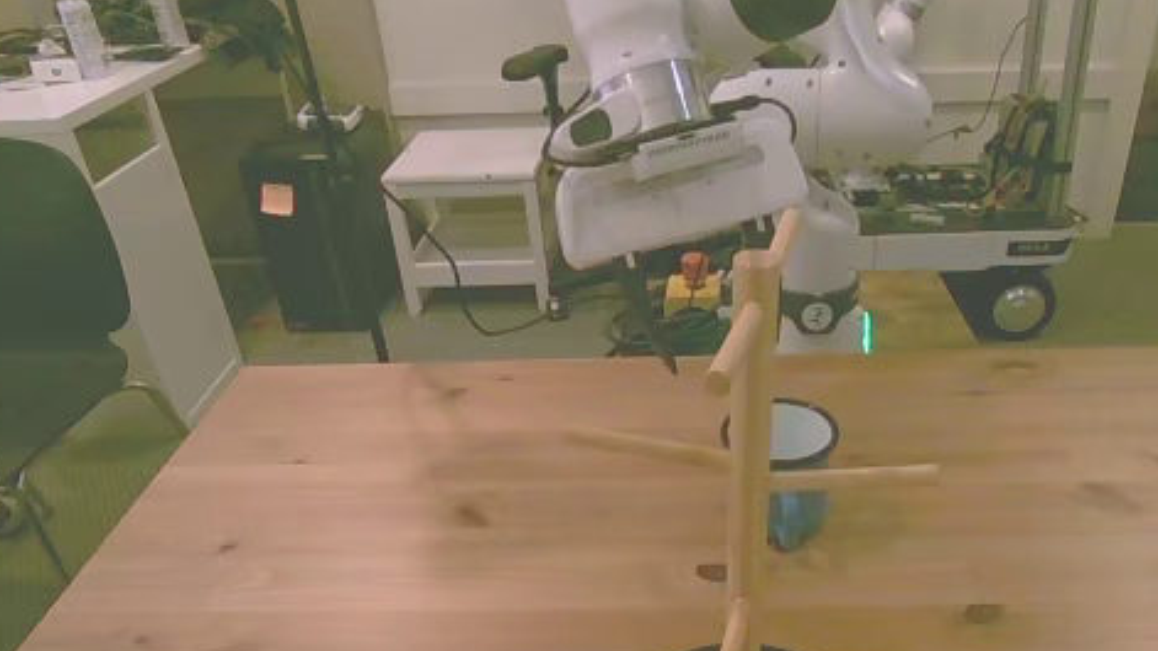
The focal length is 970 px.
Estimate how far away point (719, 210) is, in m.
0.76
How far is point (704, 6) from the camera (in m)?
0.75
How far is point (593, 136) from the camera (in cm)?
72.3
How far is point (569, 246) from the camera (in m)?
0.74
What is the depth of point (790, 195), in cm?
76.8
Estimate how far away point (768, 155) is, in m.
0.76
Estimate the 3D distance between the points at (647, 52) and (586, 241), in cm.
14.6
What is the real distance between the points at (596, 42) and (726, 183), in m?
0.14
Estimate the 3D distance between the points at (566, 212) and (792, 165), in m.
0.18
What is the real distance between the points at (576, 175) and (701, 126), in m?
0.11
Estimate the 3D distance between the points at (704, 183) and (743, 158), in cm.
3.8
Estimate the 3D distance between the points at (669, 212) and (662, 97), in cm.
8.5
